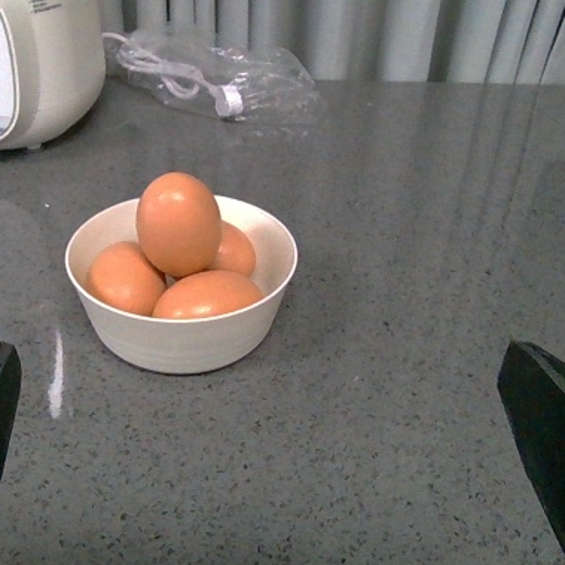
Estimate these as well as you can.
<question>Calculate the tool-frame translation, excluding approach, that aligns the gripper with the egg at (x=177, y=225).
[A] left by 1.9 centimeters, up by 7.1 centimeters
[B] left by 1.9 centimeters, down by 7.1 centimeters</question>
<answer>[B]</answer>
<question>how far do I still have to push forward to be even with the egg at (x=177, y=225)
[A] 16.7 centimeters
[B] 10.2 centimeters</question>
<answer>[A]</answer>
